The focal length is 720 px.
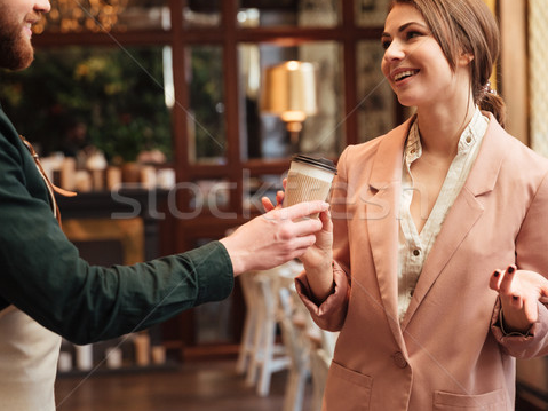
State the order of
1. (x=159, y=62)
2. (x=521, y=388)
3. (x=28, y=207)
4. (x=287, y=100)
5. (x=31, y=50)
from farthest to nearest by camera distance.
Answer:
(x=159, y=62)
(x=287, y=100)
(x=521, y=388)
(x=31, y=50)
(x=28, y=207)

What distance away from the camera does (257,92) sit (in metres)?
6.15

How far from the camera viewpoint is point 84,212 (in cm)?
543

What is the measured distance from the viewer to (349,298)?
153cm

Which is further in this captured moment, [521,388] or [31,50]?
[521,388]

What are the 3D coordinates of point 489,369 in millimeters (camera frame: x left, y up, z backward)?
(-417, -317, -1402)

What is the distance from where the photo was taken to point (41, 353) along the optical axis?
131 centimetres

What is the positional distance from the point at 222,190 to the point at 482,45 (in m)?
4.56

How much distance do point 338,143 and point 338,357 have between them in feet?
16.0

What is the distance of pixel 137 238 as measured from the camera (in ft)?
19.3

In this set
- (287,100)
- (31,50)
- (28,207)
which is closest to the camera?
(28,207)

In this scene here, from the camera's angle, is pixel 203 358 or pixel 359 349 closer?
pixel 359 349

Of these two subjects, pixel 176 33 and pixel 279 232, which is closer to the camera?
pixel 279 232

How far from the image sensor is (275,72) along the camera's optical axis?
562 centimetres

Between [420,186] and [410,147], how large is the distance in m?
0.09

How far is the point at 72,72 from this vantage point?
7.00m

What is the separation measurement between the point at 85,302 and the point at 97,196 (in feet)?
14.4

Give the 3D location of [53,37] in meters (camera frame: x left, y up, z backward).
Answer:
(1.78, 1.35, -5.76)

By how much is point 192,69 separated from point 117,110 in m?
1.44

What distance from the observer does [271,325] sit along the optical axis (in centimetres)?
486

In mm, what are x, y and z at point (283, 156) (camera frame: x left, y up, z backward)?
(-79, 423, -6175)

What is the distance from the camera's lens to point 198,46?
5.90 metres

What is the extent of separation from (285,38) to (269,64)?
27 cm
